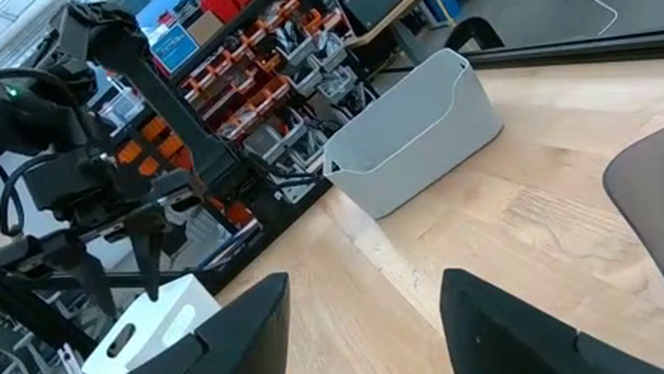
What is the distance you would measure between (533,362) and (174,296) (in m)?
0.642

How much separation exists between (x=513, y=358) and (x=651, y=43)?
45.1 centimetres

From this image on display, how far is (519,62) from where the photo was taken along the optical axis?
0.618 metres

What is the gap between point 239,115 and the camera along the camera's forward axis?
241.1 cm

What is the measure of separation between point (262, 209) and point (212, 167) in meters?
0.104

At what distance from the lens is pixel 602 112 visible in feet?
1.404

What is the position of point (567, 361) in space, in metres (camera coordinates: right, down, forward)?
(0.031, 0.023, 0.065)

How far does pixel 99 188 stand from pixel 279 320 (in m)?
0.378

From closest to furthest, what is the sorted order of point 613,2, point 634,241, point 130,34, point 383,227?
point 634,241 < point 383,227 < point 130,34 < point 613,2

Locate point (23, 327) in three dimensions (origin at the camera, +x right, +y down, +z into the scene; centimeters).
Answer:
(-45.8, 20.9, 70.2)

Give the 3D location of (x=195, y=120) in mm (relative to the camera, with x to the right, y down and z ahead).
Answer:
(-201, -97, 723)

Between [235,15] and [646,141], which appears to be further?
[235,15]

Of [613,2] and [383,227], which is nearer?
[383,227]

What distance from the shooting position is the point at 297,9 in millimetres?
2336

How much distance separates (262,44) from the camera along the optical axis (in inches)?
91.23

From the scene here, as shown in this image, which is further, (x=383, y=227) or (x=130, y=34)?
(x=130, y=34)

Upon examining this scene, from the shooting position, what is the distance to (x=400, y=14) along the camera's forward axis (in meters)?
2.281

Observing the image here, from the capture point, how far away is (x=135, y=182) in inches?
17.34

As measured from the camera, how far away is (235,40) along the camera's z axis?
2320mm

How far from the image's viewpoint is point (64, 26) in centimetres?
59.5

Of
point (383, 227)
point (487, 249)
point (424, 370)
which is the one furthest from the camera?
point (383, 227)

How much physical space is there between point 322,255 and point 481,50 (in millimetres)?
370

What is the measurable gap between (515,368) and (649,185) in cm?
20.2
